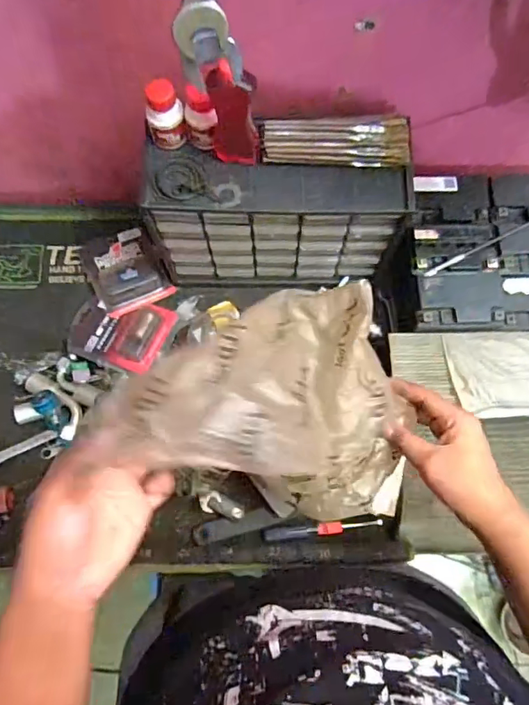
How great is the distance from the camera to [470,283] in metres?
0.63

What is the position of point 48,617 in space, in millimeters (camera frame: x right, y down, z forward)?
(-145, 179, 334)

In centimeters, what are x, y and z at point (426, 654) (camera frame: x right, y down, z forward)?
(9.8, 18.2, 29.8)

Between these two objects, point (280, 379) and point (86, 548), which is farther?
point (280, 379)

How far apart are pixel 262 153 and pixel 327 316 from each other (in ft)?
0.71

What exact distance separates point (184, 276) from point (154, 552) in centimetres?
36.6

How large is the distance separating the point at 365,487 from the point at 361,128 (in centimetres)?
37.2

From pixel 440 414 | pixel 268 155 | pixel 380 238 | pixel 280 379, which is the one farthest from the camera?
pixel 380 238

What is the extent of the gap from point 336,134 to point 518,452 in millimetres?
478

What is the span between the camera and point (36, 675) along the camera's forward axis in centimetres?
32.5

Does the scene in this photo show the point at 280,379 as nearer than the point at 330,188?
Yes

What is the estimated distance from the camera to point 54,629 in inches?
13.19

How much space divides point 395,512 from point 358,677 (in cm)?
36.1

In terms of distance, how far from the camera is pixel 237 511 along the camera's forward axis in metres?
0.62

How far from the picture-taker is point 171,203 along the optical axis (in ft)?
1.76

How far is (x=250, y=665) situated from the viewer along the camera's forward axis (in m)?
0.32

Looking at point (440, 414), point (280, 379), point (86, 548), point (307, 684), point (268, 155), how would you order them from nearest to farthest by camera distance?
point (307, 684) → point (86, 548) → point (280, 379) → point (440, 414) → point (268, 155)

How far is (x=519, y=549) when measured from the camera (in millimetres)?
401

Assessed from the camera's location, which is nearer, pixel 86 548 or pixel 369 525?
pixel 86 548

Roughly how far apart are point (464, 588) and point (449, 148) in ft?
2.19

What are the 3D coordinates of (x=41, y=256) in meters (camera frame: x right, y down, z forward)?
(-0.328, -0.141, 0.729)

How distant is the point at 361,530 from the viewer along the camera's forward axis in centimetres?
63.5

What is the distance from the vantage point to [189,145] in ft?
1.81
